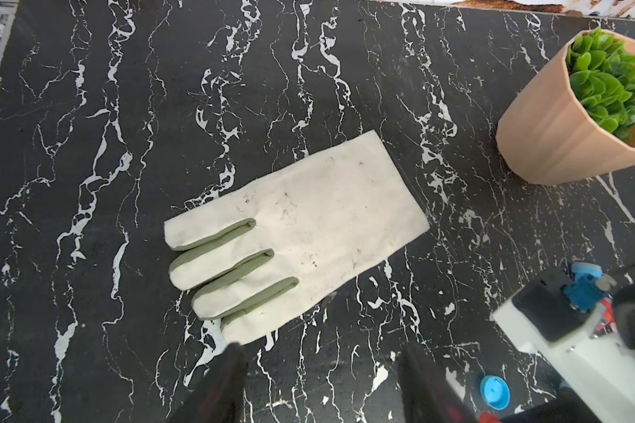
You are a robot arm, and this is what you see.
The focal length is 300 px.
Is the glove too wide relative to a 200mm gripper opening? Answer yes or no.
No.
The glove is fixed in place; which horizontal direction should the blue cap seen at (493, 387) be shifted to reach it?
Left.
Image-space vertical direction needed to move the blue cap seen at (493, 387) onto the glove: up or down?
Up.
